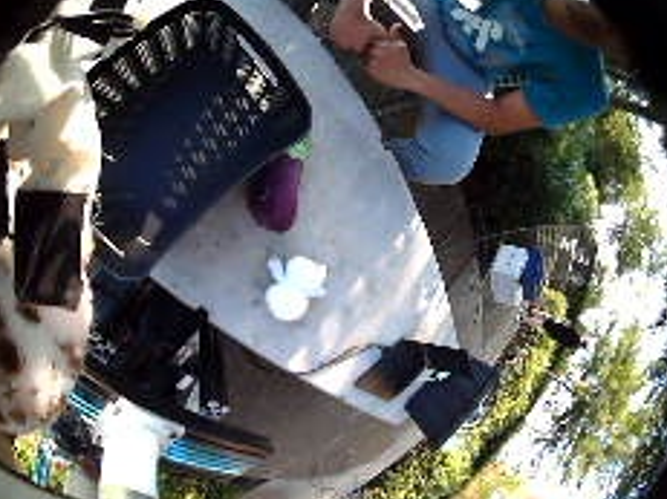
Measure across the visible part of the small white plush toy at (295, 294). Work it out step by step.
Physical size ≈ 12.2 cm
Edges: (295, 258), (295, 318)
Apparent size = 318 − 258 = 60 px
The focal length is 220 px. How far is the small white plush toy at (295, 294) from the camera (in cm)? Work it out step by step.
Distance from the camera = focal length × physical size / apparent size = 220 × 12.2 / 60 = 44.7 cm
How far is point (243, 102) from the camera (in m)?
0.315
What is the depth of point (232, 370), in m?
1.097
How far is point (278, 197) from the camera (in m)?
0.332
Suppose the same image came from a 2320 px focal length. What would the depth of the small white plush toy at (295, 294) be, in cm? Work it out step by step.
Distance from the camera = focal length × physical size / apparent size = 2320 × 12.2 / 60 = 471.7 cm
